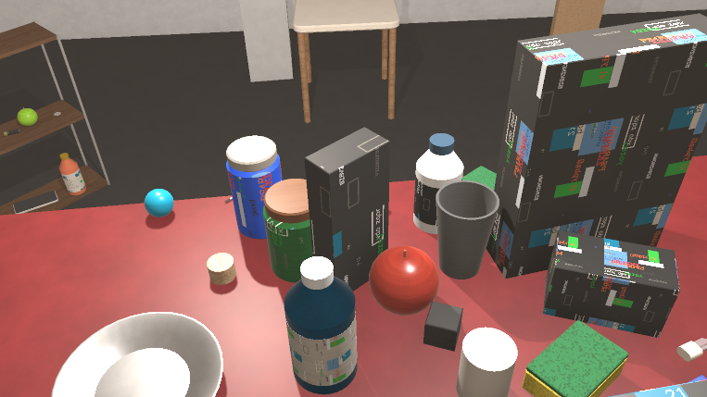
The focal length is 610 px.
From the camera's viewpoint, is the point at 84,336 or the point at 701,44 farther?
the point at 84,336

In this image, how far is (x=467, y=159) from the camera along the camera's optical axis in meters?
2.511

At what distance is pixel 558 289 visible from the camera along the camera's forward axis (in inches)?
26.37

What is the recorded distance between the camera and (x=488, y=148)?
257.0 cm

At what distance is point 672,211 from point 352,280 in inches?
17.79

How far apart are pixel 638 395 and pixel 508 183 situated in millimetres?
326

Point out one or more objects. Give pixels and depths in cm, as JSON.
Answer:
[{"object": "sponge", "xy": [574, 367], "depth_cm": 60.2}, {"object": "cup", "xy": [464, 232], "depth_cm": 68.5}, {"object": "jar", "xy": [252, 180], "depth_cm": 73.9}, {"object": "ball", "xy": [158, 203], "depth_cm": 82.1}]

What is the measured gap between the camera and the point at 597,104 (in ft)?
2.000

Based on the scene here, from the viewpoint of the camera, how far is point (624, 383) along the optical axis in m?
0.628

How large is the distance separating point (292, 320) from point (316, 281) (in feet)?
0.164

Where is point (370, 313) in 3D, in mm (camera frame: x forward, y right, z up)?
(705, 19, -133)

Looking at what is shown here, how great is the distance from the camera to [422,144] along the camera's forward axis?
8.540 ft

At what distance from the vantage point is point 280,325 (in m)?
0.694

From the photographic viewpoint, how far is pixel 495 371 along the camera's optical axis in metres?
0.562

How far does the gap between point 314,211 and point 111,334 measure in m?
0.265

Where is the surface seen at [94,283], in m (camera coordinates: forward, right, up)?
(0.750, -0.324, -0.106)

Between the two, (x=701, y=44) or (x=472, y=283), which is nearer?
(x=701, y=44)
